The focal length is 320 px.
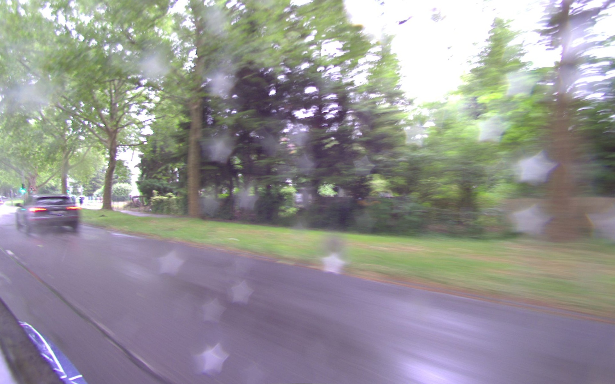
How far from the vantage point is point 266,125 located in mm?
18560

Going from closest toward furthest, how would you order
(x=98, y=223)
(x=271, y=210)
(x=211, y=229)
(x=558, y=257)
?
(x=558, y=257)
(x=211, y=229)
(x=98, y=223)
(x=271, y=210)

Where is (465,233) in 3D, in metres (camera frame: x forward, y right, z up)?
(12.69, 6.47, -1.65)

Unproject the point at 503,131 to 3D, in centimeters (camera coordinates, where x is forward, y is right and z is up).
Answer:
(1505, 946, 273)

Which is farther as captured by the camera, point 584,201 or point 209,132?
point 209,132

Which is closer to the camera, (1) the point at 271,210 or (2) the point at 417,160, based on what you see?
(2) the point at 417,160

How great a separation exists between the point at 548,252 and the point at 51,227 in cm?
1557

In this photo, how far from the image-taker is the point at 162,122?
31252 millimetres

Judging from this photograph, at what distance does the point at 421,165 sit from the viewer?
599 inches

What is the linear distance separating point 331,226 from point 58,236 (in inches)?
462

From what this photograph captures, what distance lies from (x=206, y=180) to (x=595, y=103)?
64.1 ft

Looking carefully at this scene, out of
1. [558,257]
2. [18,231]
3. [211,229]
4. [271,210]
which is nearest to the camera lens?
[558,257]

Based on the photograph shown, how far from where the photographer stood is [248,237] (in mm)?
9216

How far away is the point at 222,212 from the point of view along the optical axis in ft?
80.0

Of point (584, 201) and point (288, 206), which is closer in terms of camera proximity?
point (584, 201)

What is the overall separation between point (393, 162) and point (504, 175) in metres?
4.98

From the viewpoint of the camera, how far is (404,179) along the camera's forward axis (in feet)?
55.0

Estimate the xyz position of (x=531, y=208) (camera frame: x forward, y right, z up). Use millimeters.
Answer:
(11624, 8326, -632)

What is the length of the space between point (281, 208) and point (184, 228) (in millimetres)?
8256

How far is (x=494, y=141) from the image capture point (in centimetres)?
1602

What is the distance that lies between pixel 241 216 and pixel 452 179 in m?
15.8

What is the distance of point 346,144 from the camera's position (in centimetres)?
1477

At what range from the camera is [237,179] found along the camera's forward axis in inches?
1056
